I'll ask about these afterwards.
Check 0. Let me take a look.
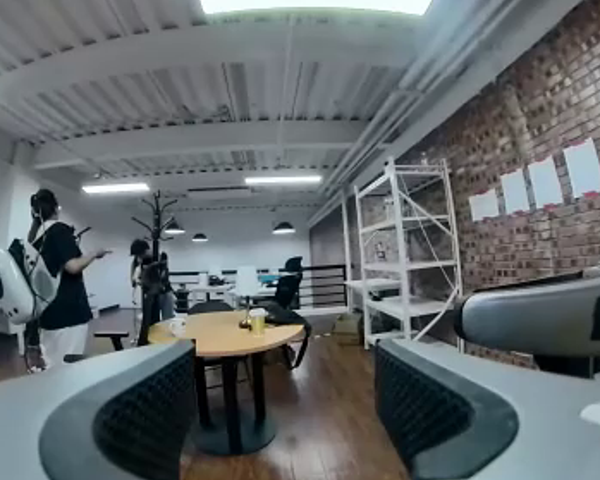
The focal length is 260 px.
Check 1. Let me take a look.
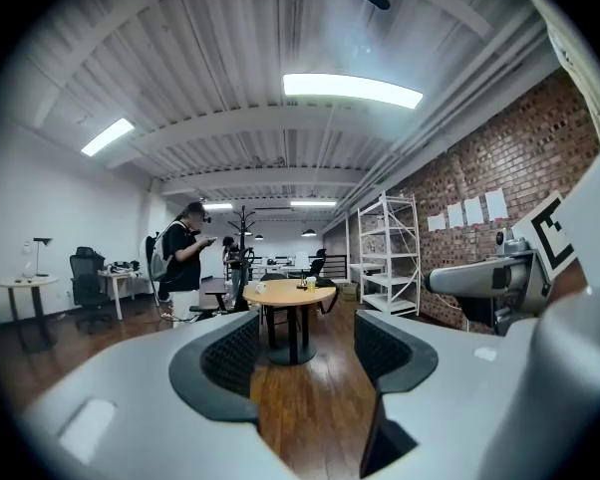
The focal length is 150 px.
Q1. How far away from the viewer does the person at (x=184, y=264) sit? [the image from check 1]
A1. 1.09 m

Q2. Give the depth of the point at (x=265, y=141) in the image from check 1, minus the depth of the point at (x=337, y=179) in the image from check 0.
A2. -2.49 m

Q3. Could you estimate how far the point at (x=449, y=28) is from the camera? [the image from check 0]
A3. 1.28 m

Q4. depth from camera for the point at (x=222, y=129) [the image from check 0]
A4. 3.10 m

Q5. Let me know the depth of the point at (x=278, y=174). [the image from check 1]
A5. 3.10 m

